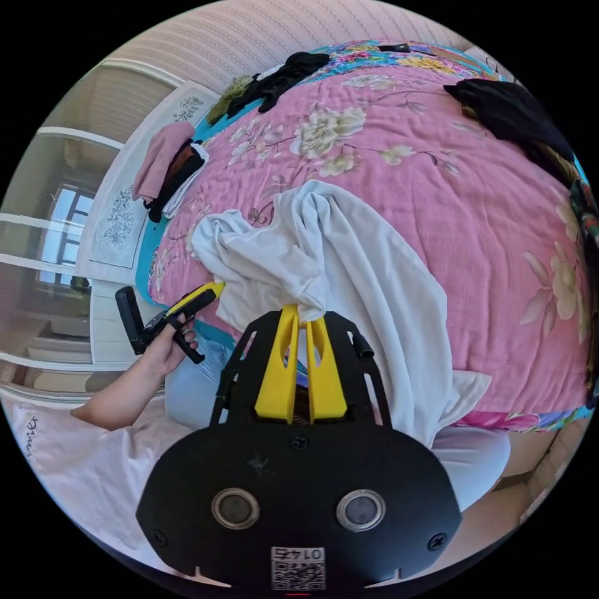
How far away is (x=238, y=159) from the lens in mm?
320

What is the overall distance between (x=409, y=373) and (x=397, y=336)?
34mm

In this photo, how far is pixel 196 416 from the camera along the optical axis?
0.846ft

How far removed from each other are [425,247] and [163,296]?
0.64 meters

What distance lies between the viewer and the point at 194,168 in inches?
16.10

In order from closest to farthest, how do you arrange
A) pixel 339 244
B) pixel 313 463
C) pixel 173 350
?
pixel 313 463 → pixel 339 244 → pixel 173 350

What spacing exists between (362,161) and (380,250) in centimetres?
12.9

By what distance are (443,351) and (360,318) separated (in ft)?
0.26

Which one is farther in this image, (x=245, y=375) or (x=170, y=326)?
(x=170, y=326)

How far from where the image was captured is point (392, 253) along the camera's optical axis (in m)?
0.14

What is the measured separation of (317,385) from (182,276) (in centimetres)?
43.6

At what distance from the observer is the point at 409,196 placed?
0.13 meters

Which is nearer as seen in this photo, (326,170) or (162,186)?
(326,170)

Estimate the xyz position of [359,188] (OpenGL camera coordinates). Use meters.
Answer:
(0.070, 0.132, -0.164)

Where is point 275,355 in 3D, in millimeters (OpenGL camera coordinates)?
(-10, -24, -80)

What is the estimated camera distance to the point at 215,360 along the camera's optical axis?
385mm

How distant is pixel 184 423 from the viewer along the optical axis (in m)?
0.24

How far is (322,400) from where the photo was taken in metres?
0.06

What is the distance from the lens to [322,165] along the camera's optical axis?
0.20m

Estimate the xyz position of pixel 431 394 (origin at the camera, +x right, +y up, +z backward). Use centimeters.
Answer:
(11.3, -7.4, -11.0)

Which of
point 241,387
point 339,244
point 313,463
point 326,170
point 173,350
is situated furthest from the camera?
point 173,350

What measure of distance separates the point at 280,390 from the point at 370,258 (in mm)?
135

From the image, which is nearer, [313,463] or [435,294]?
[313,463]
